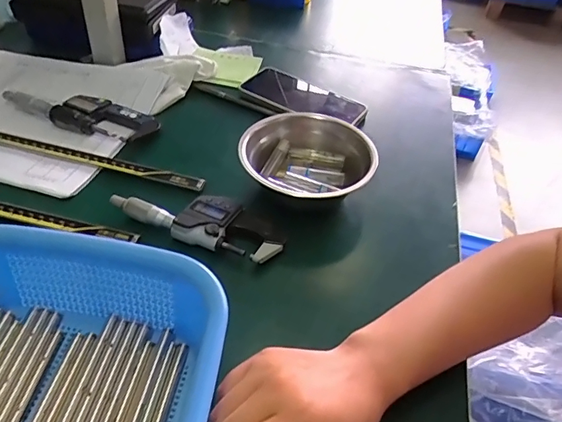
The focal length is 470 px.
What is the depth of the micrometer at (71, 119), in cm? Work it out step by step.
Endpoints: (4, 99), (160, 124)
Physical span ≈ 17.3 cm
Span in pixels = sqrt((160 - 4)^2 + (124 - 99)^2) = 158 px
Distance from the camera = focal length * physical span / span in pixels = 470 * 17.3 / 158 = 51.5 cm
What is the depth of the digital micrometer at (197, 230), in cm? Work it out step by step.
Endpoints: (109, 197), (285, 243)
Physical span ≈ 15.8 cm
Span in pixels = sqrt((285 - 109)^2 + (243 - 197)^2) = 182 px
Distance from the camera = focal length * physical span / span in pixels = 470 * 15.8 / 182 = 40.8 cm
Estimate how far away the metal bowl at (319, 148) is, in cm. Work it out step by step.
Endpoints: (237, 155), (378, 155)
Physical span ≈ 13.9 cm
Span in pixels = 378 - 237 = 141 px
Distance from the camera = focal length * physical span / span in pixels = 470 * 13.9 / 141 = 46.3 cm
